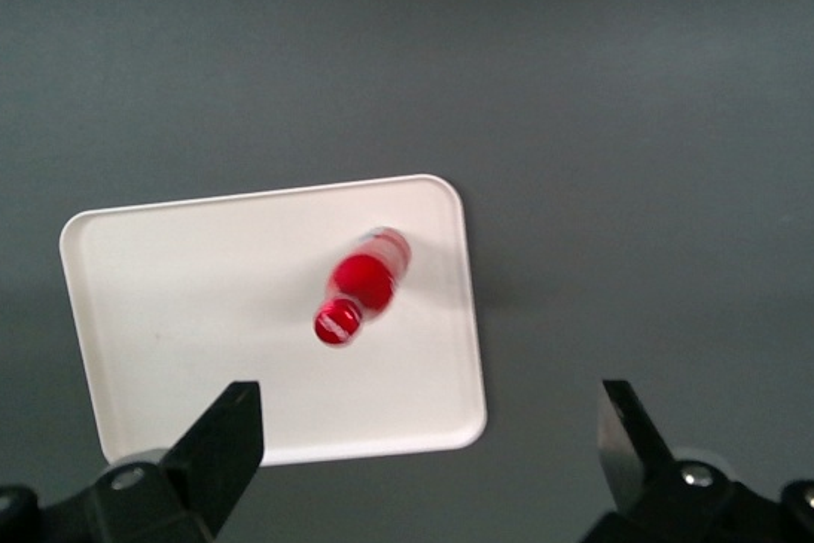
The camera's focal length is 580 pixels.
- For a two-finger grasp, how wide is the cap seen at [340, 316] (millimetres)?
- 28 mm
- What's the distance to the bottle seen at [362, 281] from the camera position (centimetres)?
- 39.8 cm
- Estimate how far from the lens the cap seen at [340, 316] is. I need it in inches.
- 13.8 in
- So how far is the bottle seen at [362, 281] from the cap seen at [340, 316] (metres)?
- 0.051 m
